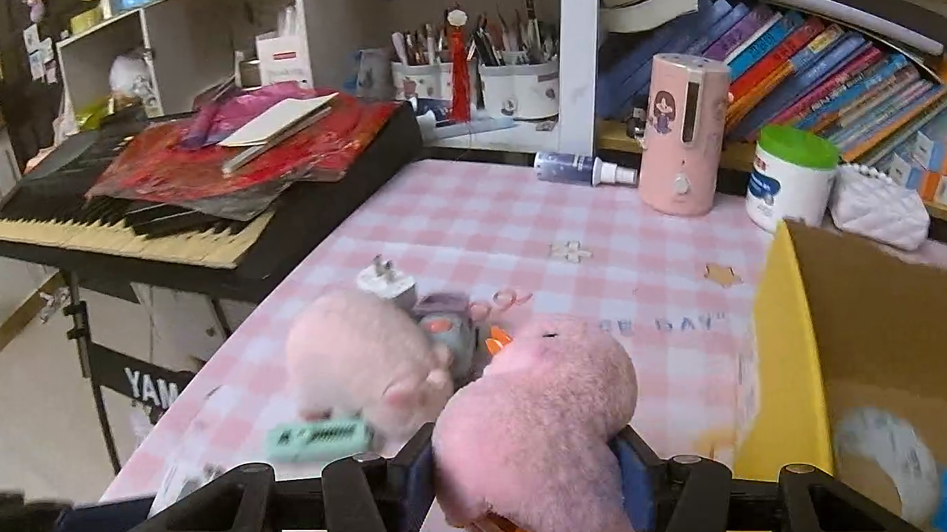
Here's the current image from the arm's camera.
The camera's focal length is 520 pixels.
Question: Give me the width of the pink plush pig located at x=359, y=357, please. I need it in meters. Round it. Number only.
Answer: 0.07

Question: I need the actual distance from the pink plush pig located at x=359, y=357 to the box located at x=864, y=304, not the on-screen one. I need it in meters. Round it. Number only.
Answer: 0.33

Question: Distance of the pink plush pig located at x=359, y=357 from the lens? I need it in meters. Round it. Number only.
Answer: 0.28

